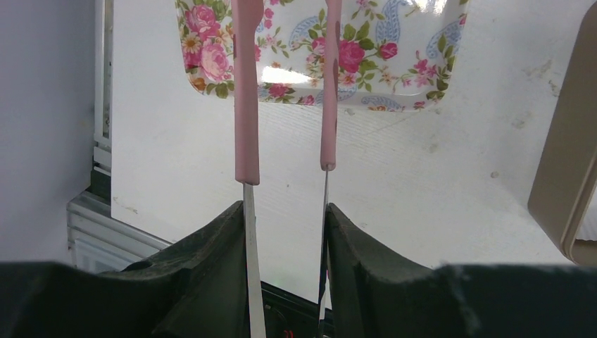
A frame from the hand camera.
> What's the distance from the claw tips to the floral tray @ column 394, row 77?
154mm.
